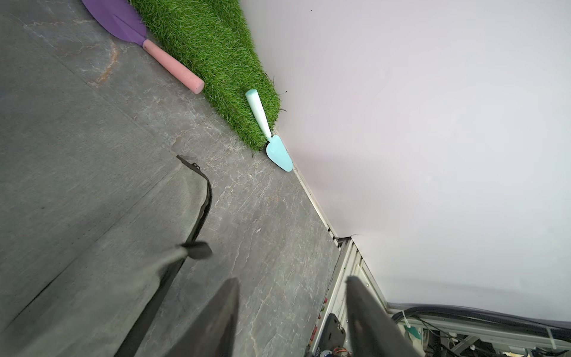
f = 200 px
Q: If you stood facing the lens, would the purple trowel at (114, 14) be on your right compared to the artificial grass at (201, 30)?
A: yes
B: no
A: A
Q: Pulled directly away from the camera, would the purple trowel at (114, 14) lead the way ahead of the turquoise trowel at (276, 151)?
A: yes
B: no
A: B
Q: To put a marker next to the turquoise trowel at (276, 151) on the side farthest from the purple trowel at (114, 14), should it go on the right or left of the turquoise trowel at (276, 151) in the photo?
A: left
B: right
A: B
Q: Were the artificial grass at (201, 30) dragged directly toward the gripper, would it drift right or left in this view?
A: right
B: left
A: A
